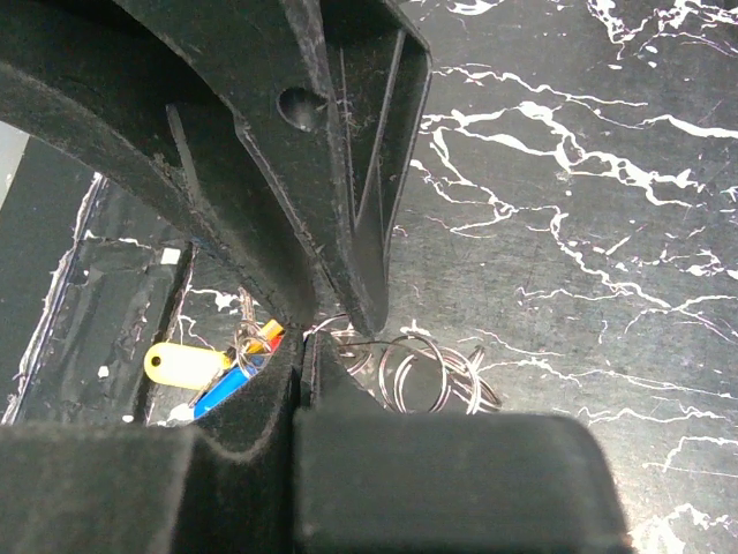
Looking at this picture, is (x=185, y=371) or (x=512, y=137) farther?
(x=512, y=137)

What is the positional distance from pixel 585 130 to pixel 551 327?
12.8 cm

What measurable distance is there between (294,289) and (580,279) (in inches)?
7.94

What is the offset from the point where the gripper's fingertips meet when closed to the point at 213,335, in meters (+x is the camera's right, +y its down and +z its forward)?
(-0.068, 0.013, 0.124)

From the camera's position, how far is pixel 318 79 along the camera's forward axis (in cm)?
7.7

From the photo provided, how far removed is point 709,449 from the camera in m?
0.266

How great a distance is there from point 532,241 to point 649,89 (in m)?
0.134

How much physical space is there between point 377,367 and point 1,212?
0.804 feet

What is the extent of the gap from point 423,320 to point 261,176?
0.167m

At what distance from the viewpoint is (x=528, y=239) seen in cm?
29.6

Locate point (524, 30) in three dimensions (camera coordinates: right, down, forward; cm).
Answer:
(10.2, -16.3, 33.9)

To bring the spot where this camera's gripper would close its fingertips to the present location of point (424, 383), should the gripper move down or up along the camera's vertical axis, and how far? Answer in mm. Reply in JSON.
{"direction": "down", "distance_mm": 38}

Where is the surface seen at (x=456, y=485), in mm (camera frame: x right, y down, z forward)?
(5, 13, 31)

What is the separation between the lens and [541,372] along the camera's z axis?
10.76 inches

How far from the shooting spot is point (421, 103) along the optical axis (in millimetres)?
137

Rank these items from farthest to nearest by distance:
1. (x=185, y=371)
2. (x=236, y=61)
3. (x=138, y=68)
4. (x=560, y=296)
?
(x=560, y=296) > (x=185, y=371) > (x=138, y=68) > (x=236, y=61)

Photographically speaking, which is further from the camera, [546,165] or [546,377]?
[546,165]

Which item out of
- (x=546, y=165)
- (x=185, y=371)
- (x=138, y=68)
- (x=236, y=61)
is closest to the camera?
(x=236, y=61)

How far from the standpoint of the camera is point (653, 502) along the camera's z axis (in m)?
0.257

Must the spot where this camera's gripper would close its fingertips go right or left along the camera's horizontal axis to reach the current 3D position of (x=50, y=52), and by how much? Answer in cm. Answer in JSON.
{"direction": "left", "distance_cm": 3.3}

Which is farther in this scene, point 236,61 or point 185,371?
point 185,371

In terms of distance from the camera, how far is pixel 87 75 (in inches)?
3.32

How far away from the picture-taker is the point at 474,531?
0.030 metres

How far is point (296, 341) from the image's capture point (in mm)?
130

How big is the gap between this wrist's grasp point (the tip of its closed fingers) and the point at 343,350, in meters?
0.126

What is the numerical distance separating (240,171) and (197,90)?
2.1cm

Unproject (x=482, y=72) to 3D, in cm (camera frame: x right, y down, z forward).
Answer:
(7.3, -13.2, 32.9)
